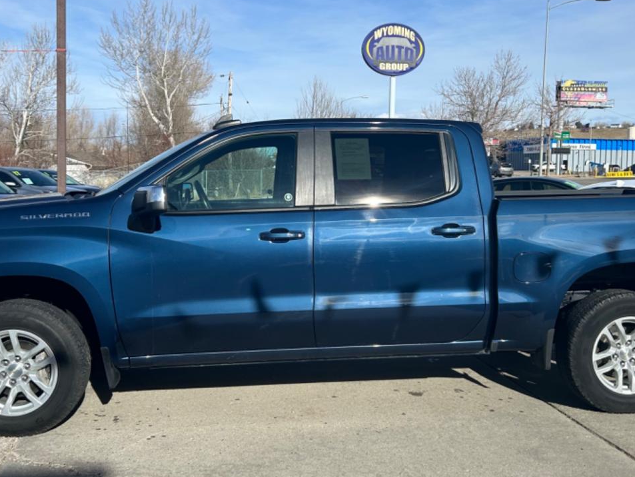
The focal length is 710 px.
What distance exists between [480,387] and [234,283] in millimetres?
2249

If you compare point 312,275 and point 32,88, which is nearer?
point 312,275

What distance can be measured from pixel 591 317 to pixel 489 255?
832mm

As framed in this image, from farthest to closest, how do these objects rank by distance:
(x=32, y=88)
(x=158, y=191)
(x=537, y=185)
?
(x=32, y=88) → (x=537, y=185) → (x=158, y=191)

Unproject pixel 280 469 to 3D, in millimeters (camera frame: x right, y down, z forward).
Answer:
(-205, 1292, 4023)

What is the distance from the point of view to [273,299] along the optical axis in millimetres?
4482

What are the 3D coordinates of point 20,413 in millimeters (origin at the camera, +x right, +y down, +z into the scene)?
(-1844, 1086, 4445)

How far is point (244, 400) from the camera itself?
516cm

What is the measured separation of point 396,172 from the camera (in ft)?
15.6

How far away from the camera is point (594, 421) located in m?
4.79

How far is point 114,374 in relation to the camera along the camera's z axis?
457cm

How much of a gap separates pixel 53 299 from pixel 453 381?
10.0 ft

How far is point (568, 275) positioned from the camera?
473 cm

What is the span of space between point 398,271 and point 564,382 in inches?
65.6

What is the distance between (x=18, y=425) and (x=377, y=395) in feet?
8.02

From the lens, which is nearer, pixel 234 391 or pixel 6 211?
pixel 6 211

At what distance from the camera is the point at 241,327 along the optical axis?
4.48 meters

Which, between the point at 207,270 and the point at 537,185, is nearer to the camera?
the point at 207,270

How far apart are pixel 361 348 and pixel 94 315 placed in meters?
1.71

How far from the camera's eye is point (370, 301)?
4.56m

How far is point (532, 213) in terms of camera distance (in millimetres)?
4690

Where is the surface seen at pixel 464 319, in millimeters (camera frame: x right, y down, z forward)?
(971, 530, 4701)

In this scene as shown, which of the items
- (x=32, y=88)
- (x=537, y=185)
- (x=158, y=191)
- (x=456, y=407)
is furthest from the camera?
(x=32, y=88)
